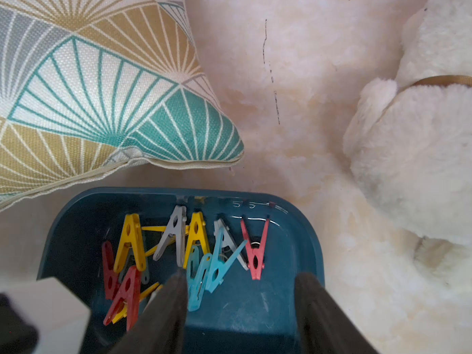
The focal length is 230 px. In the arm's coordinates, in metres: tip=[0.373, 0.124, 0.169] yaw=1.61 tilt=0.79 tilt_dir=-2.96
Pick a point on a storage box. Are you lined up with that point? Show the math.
Storage box: at (316, 244)
Spot straight below the gripper: (258, 264)
Offset right in the picture ≈ 0.049 m
Offset up in the picture ≈ 0.018 m
Picture right, in the arm's axes = (cos(yaw), sin(yaw)) = (cos(1.61), sin(1.61)) = (-0.039, 0.999)
Picture up, in the arm's axes = (-sin(yaw), cos(yaw)) = (-0.999, -0.039)
Move = offset right × picture right + offset up × picture up = 0.049 × (-0.039, 0.999) + 0.018 × (-0.999, -0.039) = (-0.020, 0.048) m
New position = tip + move = (0.373, 0.124) + (-0.020, 0.048) = (0.353, 0.172) m
Distance to move = √((-0.020)² + 0.048²) = 0.052 m
Lined up (within 0.02 m)? 0.052 ≥ 0.02, so no
